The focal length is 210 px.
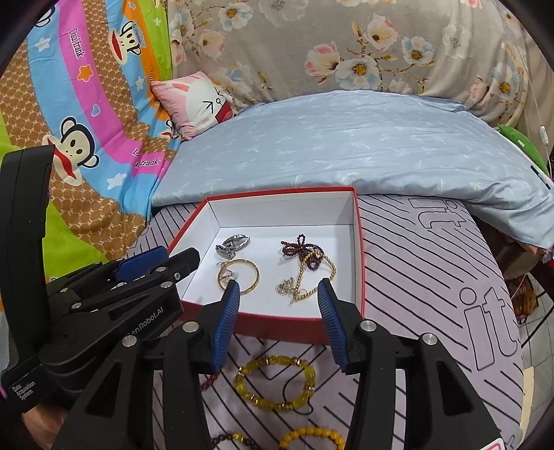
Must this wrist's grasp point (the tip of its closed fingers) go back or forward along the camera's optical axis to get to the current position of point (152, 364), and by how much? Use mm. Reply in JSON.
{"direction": "back", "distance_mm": 70}

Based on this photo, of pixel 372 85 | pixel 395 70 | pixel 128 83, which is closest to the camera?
pixel 128 83

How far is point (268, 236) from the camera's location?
325 millimetres

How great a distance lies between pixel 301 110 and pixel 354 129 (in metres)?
0.353

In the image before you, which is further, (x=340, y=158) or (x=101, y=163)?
(x=101, y=163)

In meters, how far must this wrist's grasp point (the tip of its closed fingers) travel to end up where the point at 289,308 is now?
0.111

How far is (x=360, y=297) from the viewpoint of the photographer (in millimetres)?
161

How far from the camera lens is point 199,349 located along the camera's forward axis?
0.219 feet

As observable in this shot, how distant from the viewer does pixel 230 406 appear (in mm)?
156

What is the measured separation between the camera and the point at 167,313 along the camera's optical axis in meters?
0.091

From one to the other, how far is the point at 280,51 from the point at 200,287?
41.12 inches

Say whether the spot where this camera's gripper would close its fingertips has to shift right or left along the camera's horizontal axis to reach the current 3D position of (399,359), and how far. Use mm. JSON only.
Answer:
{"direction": "right", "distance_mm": 44}

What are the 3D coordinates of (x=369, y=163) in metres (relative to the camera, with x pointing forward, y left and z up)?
(0.362, -0.171, 0.131)

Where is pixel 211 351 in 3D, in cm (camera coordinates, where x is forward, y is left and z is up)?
(6.7, 2.4, -4.3)

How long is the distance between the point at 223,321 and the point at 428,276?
240 mm

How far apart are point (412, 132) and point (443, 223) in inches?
13.86

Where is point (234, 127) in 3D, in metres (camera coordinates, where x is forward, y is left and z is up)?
(0.759, 0.173, 0.412)

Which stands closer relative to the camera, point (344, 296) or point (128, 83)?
point (344, 296)

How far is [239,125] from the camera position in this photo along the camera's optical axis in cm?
77.2

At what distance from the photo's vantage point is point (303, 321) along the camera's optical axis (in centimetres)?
15.1

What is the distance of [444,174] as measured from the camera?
11.78 inches

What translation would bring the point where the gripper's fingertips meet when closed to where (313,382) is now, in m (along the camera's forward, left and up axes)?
(0.032, -0.031, -0.101)

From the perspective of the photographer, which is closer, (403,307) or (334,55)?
(403,307)

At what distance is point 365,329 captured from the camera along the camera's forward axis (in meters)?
0.072

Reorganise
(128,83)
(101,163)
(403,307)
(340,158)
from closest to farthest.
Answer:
(403,307), (340,158), (101,163), (128,83)

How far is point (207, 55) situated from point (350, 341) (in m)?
1.258

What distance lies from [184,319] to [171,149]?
2.251ft
